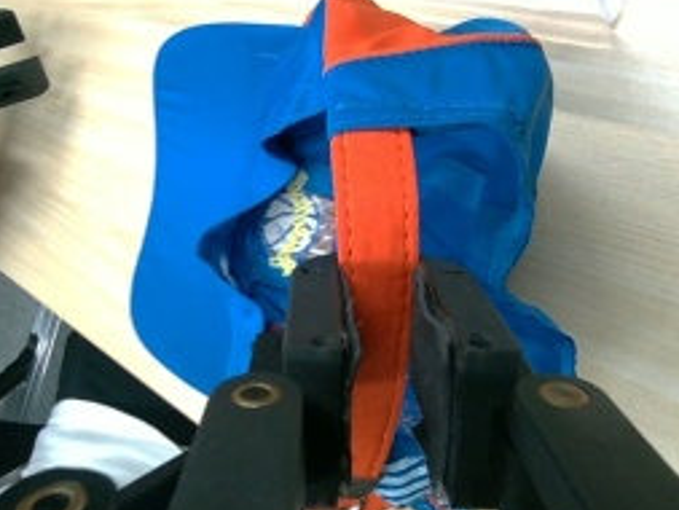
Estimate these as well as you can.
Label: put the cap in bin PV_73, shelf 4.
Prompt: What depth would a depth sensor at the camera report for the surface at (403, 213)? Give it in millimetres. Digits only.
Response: 115

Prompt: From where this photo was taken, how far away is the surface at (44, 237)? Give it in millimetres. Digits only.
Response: 384

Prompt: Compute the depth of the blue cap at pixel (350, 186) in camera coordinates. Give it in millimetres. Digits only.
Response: 117

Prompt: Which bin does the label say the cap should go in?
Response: Bin PV_73

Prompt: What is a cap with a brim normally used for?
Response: It is worn on the head to shade the face from the sun.

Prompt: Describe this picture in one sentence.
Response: A black gripper is holding the orange strap of a blue cap above a light wooden table.

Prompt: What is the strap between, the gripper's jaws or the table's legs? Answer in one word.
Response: Jaws

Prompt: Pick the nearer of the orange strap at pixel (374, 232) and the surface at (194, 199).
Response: orange strap at pixel (374, 232)

